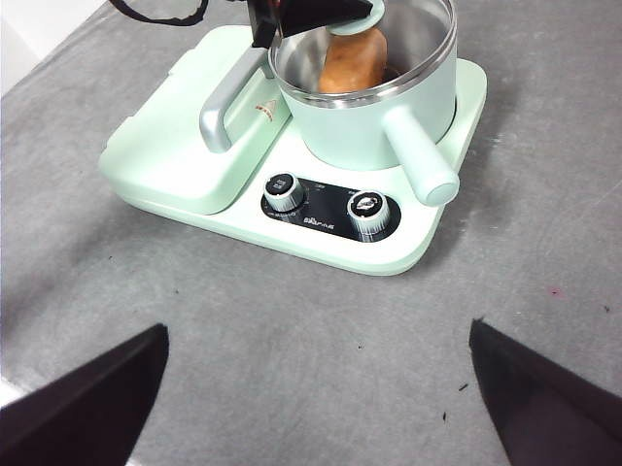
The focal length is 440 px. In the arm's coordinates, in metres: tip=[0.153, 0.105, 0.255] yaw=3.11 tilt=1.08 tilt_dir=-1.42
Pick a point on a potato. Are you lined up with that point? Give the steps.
Potato: pixel (352, 59)
Where the gripper would land if lowered vertically: below the image
Offset right in the image ≈ -0.001 m
Offset up in the image ≈ 0.285 m
Image right, in the arm's axes = (cos(yaw), sin(yaw)) = (cos(3.11), sin(3.11)) = (-1.000, 0.032)
Image up, in the arm's axes = (-sin(yaw), cos(yaw)) = (-0.032, -1.000)
Move = offset right × image right + offset up × image up = -0.001 × (-1.000, 0.032) + 0.285 × (-0.032, -1.000) = (-0.008, -0.285) m
New position = tip + move = (0.153, 0.105) + (-0.008, -0.285) = (0.145, -0.180) m
Length of the move = √((-0.008)² + (-0.285)²) = 0.285 m
Lined up (within 0.02 m)? 0.285 ≥ 0.02, so no
